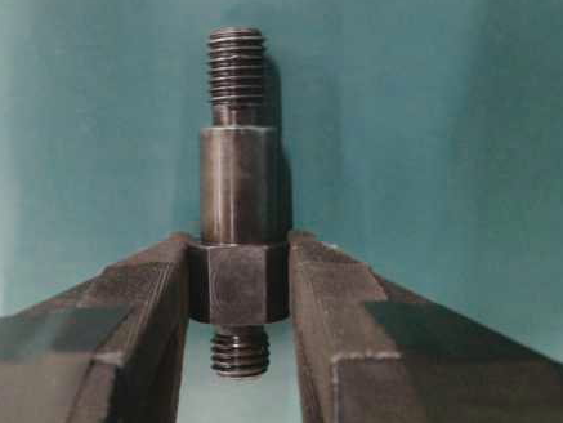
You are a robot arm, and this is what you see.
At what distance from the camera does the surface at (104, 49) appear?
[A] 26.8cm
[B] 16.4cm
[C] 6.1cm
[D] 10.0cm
B
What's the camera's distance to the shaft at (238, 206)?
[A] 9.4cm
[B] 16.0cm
B
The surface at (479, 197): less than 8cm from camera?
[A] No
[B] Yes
A
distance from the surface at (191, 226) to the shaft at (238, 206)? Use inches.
0.6in
